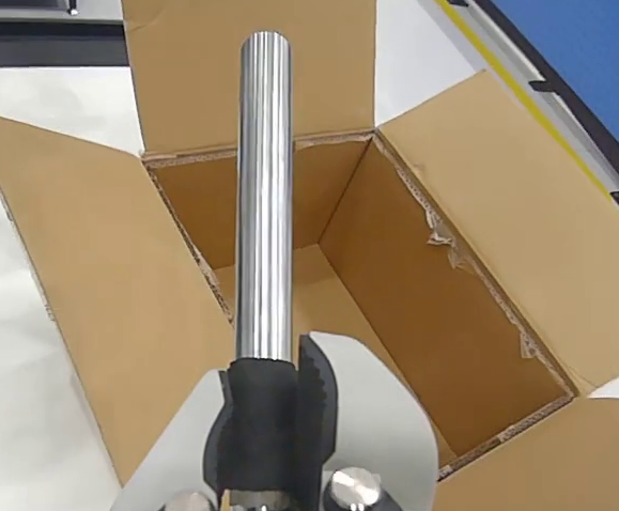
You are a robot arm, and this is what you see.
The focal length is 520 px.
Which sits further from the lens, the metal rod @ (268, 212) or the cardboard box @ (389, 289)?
cardboard box
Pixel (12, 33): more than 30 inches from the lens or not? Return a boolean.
True
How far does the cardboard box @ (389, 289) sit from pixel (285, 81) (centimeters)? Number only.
37.2
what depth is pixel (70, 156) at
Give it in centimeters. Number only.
33.6
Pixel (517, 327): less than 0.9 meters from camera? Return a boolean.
True
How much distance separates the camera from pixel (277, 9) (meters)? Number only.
0.437
